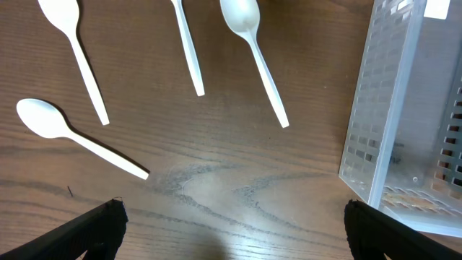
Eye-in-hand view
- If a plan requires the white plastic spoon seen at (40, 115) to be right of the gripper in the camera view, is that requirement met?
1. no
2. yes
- 1
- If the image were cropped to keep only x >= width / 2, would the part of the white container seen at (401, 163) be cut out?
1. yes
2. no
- 2
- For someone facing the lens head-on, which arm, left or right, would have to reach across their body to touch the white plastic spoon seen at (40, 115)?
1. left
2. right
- 1
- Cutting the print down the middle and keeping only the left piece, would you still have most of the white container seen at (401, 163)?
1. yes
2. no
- 2
